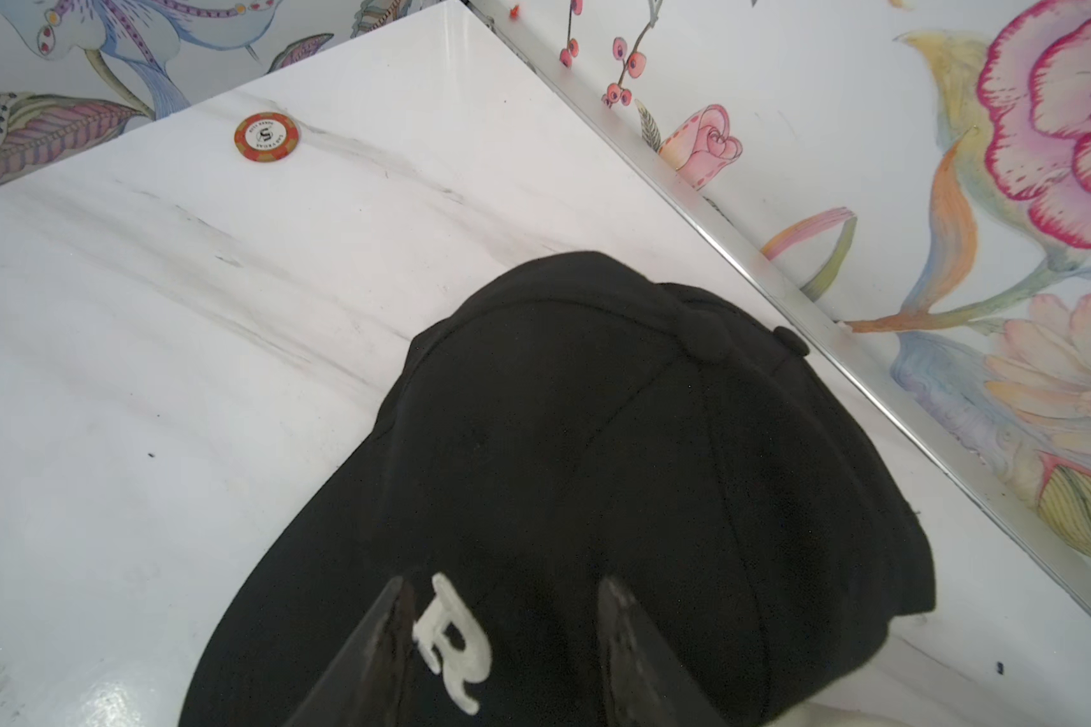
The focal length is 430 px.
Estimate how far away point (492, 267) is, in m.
0.271
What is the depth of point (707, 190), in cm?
32.7
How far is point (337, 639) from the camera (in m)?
0.166
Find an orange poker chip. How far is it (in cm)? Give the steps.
Pixel: (266, 135)
Endpoints: (234, 136), (299, 136)
Apparent span = 299 − 234 = 65 px
Physical span ≈ 4.1 cm
Distance from the camera = focal length × physical span / apparent span = 430 × 4.1 / 65 = 27.1 cm
